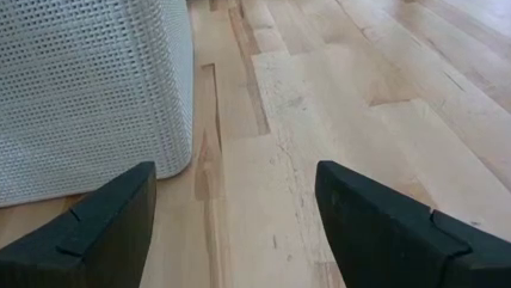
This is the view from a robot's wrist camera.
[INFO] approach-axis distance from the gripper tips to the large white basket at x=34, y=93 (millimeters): 163
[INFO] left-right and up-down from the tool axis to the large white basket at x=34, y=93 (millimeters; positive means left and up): 130, -28
